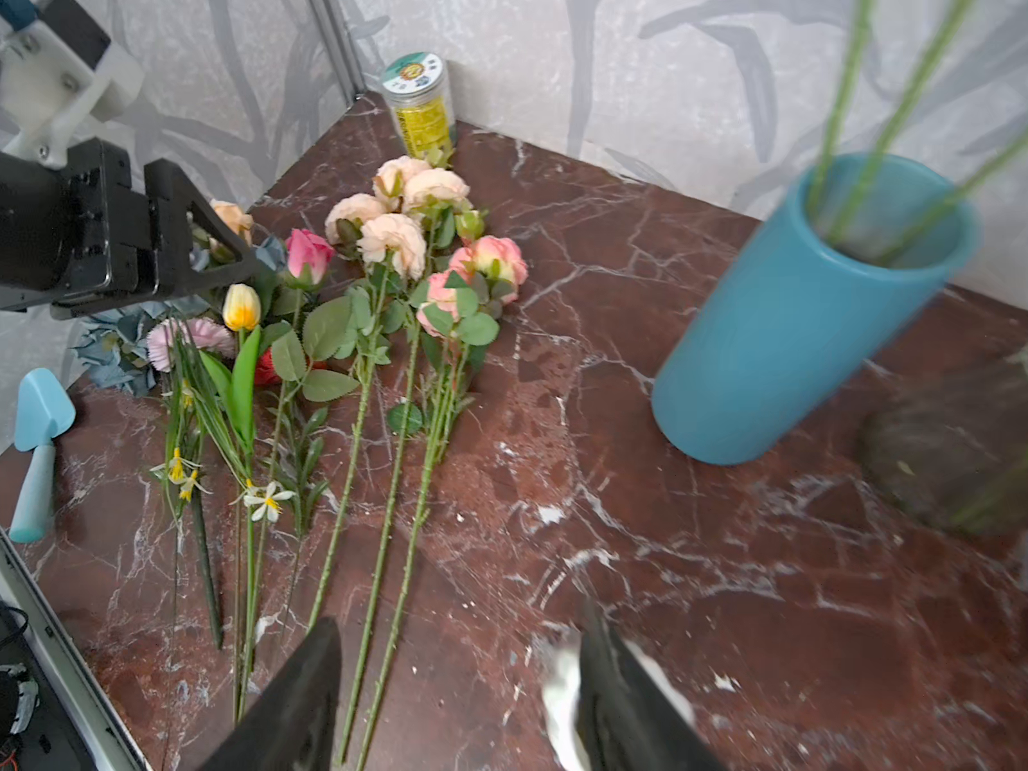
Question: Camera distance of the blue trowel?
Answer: That's 49.9 cm.

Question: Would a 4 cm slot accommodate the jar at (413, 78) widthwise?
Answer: No.

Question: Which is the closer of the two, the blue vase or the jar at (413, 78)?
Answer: It's the blue vase.

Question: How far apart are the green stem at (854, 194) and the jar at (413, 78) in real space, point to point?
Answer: It comes to 48.0 cm.

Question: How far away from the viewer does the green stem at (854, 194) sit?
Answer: The camera is 19.9 cm from the green stem at (854, 194).

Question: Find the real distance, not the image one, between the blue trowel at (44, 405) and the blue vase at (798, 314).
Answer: They're about 70.7 cm apart.

